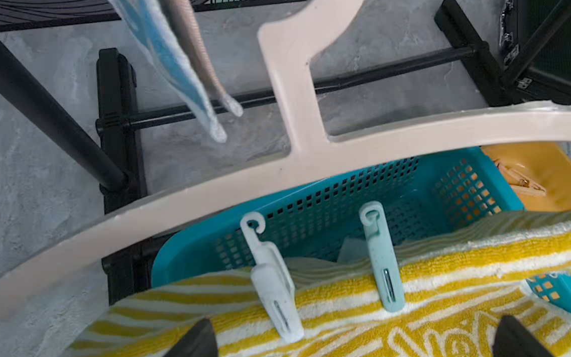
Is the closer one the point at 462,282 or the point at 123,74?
the point at 462,282

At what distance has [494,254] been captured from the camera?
0.18m

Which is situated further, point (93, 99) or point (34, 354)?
point (93, 99)

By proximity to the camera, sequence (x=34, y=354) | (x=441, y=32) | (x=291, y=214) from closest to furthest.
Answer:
(x=291, y=214)
(x=34, y=354)
(x=441, y=32)

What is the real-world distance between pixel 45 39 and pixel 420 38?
0.58 metres

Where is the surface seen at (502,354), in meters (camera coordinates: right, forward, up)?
(0.056, 0.082, -0.042)

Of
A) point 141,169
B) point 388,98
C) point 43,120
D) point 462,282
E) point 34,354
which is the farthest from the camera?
point 388,98

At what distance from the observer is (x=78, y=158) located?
35.4 cm

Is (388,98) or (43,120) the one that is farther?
(388,98)

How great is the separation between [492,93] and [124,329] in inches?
21.57

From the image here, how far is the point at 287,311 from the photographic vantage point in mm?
203

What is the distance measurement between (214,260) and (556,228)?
0.30 meters

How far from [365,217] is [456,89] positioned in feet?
1.49

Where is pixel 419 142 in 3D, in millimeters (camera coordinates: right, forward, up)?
(60, 142, 15)

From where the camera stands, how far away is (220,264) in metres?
0.38

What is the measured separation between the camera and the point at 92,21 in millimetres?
582

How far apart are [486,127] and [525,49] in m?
0.41

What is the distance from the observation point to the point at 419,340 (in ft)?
0.81

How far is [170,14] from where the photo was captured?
11.7 centimetres

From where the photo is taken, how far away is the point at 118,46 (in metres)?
0.55

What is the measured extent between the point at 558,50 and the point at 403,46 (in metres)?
0.26

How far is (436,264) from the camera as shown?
0.19 m

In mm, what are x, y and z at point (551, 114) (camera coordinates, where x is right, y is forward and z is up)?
(122, 132, 27)
